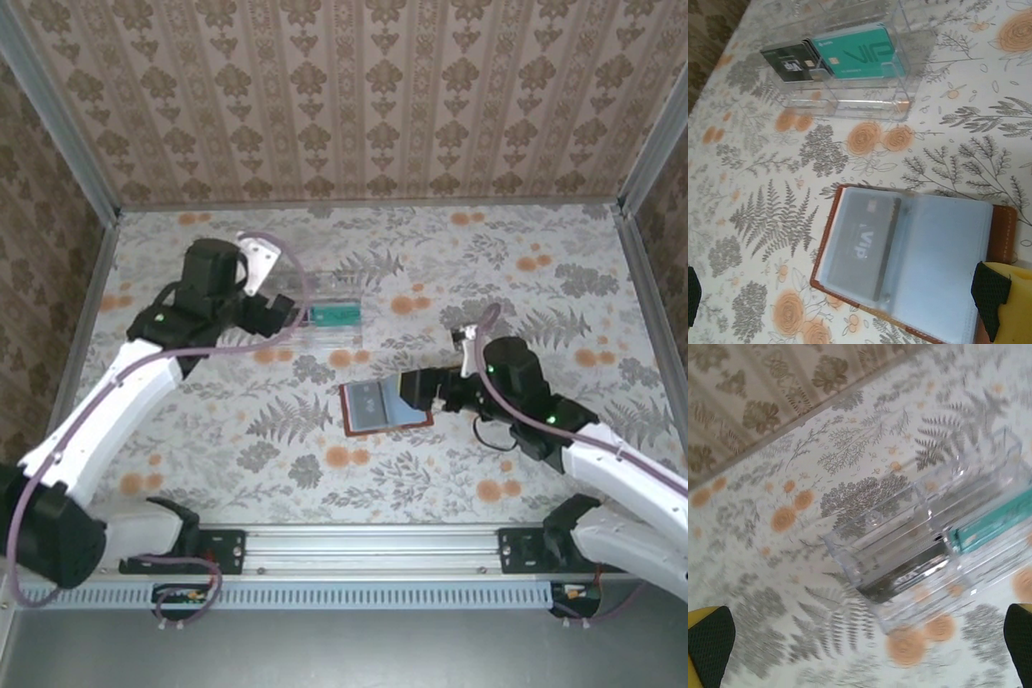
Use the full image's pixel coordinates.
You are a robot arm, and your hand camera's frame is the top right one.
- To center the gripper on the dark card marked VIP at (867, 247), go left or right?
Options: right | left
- right
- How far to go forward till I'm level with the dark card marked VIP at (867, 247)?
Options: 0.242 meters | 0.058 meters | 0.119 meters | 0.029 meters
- 0.119 meters
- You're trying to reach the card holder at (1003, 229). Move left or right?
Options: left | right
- right
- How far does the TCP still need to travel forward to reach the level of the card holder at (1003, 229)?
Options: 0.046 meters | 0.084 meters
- 0.084 meters
